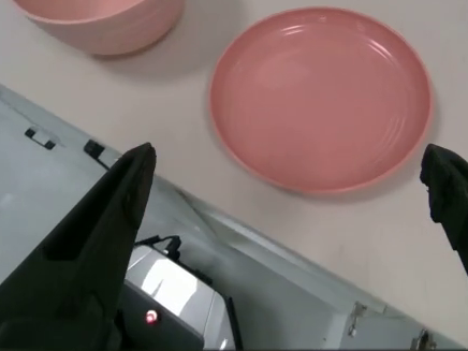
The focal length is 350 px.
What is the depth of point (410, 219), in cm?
24.3
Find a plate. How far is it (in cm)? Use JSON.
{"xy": [321, 98], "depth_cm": 28.7}
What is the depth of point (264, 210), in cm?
25.4
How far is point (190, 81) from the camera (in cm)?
30.4
